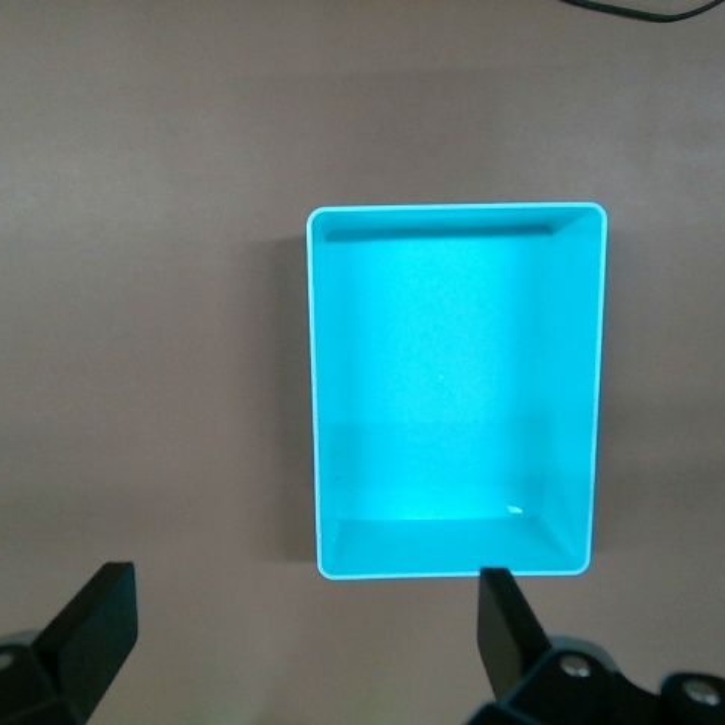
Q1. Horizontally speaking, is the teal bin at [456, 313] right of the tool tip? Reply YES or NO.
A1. YES

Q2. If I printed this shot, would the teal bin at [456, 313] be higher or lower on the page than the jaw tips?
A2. The teal bin at [456, 313] is higher in the shot.

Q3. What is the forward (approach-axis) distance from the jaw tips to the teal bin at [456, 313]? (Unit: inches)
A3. Close to 16.2 inches.

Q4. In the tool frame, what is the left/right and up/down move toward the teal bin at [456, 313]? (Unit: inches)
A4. It's 4.6 inches right and 2.5 inches up.

